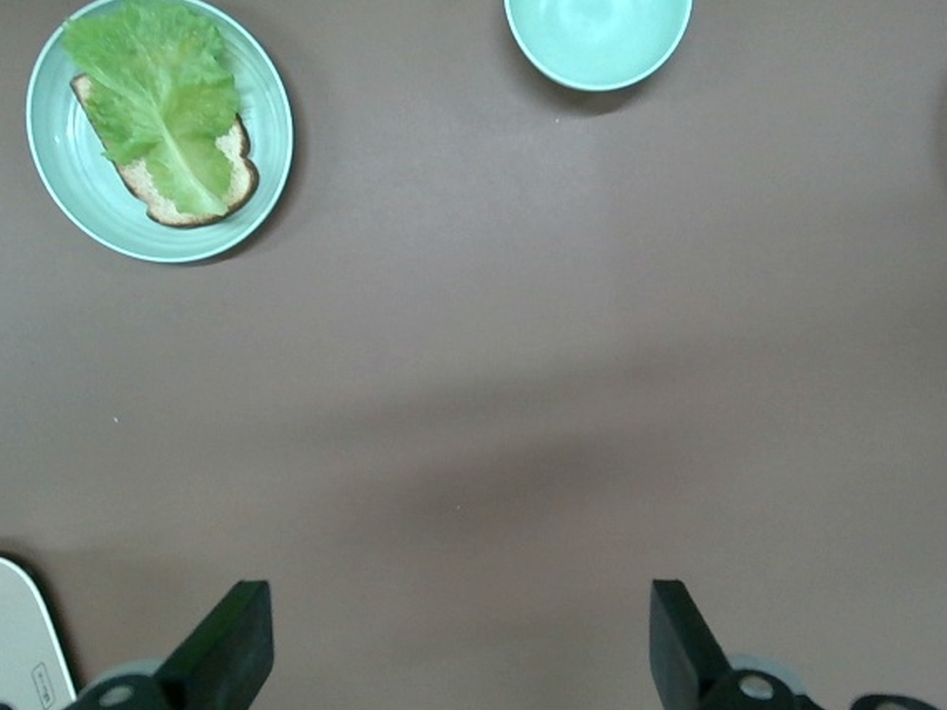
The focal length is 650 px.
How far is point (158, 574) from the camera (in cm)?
56.7
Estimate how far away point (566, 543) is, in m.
0.570
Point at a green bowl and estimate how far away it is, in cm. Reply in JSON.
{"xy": [599, 14], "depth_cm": 49.3}
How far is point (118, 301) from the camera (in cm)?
53.0
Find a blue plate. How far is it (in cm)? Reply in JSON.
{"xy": [83, 179], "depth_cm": 50.1}
